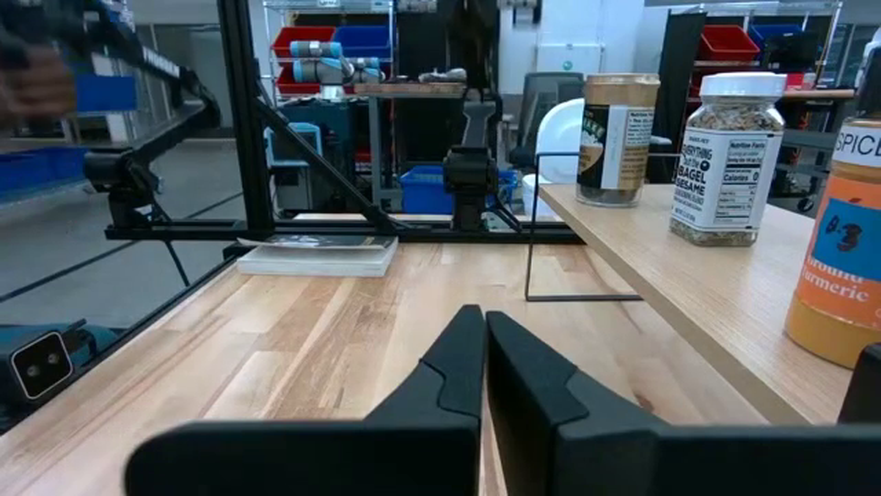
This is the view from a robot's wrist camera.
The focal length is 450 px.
Query: Is the gripper going to be short of the white-lidded jar seen at 733,139 even after moving 10 centimetres in the direction it points? Format: JSON
Result: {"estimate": true}
Query: The white lid seen at 735,83: still ahead of the fingertips after they advance 40 centimetres in the direction they face? Format: JSON
Result: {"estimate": false}
Query: What's the move from fingertips to the tan-lidded jar seen at 620,94, per gripper axis? Measure in cm. Format: JSON Positive means right and up and forward.
Result: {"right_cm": 13.3, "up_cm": 4.9, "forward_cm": 29.1}
Query: What planar nudge makes the fingers point straight at the white-lidded jar seen at 733,139? Measure in cm. Format: JSON Use signs: + is right and up.
Result: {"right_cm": 16.5, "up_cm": 2.5}
Query: how far is the white lid seen at 735,83 off the gripper centerline, left or right? Measure in cm. Format: JSON Positive means right.
Result: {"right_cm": 16.2}
Query: Self-check: in my camera frame, up or down to aim at the white lid seen at 735,83? Format: JSON
Result: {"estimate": "up"}
